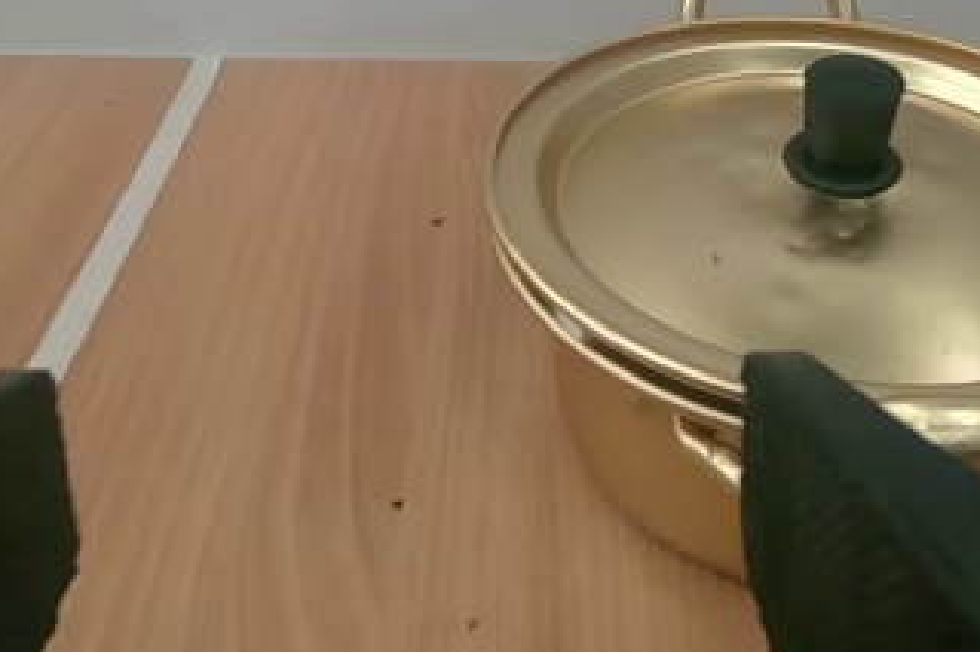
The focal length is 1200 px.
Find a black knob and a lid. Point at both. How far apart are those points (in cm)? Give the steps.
Black knob: pixel (843, 157), depth ≈ 27.6 cm
Lid: pixel (883, 203), depth ≈ 27.5 cm
Gap across the image ≈ 1.4 cm
Depth gap = 27.6 - 27.5 = 0.1 cm
Total distance = √(gap across the image² + depth gap²) = √(1.4² + 0.1²) = 1.4 cm
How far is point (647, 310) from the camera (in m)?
0.249
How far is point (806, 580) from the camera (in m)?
0.096
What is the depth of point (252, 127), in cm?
45.8
